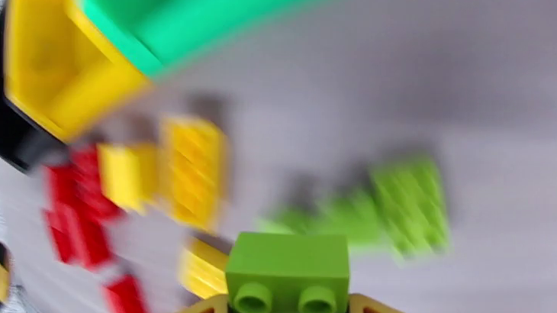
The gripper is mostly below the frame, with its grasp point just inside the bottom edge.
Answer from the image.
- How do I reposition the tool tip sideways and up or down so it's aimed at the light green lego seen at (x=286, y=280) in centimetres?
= left: 0, up: 3
